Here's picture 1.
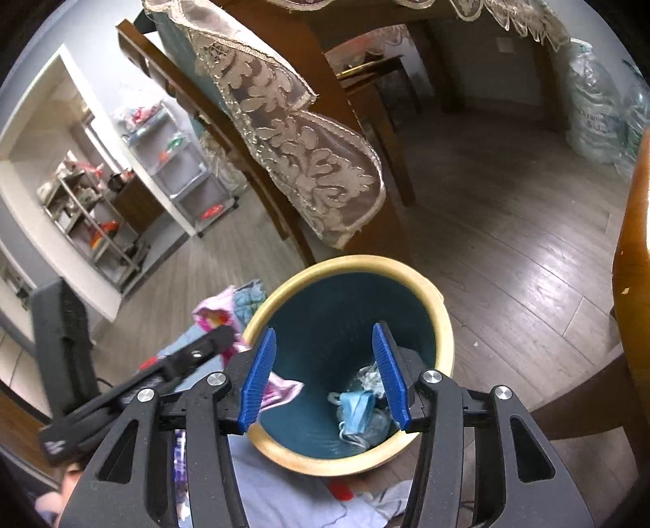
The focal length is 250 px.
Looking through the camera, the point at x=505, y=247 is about 50.3cm away.
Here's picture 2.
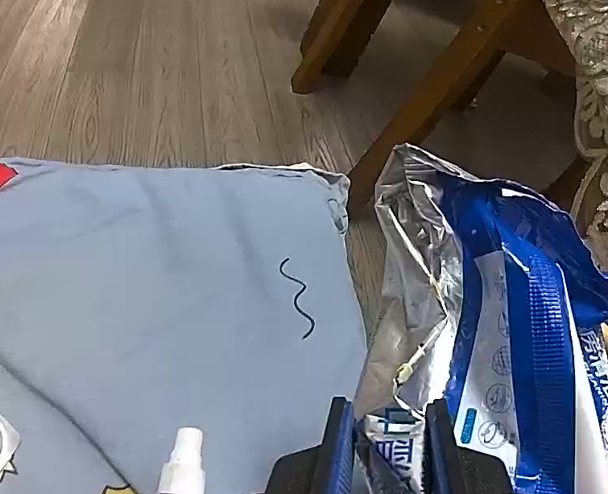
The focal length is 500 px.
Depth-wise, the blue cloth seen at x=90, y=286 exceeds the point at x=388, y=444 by 16.9cm.
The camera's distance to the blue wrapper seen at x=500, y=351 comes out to 12.5cm.
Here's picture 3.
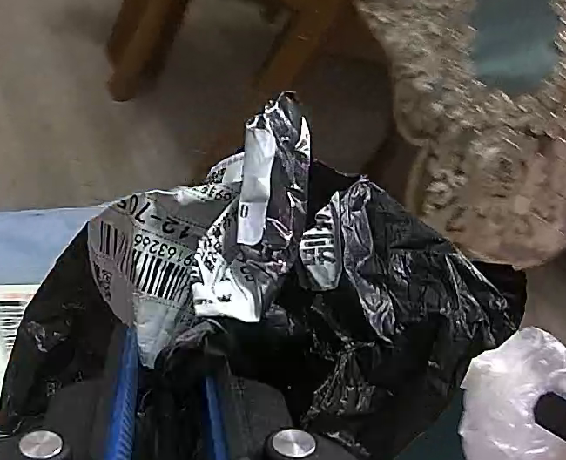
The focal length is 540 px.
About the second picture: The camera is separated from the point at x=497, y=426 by 11.7cm.
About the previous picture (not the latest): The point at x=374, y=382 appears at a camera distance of 12.3cm.
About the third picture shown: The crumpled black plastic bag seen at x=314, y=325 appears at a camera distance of 11.6cm.
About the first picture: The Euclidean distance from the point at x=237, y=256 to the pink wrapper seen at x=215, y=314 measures 93.9cm.
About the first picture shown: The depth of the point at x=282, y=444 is 21.4cm.
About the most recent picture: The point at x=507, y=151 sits 46.0cm from the camera.
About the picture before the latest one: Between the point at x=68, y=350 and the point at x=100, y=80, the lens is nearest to the point at x=68, y=350.
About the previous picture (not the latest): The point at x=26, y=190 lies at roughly 29.8cm from the camera.
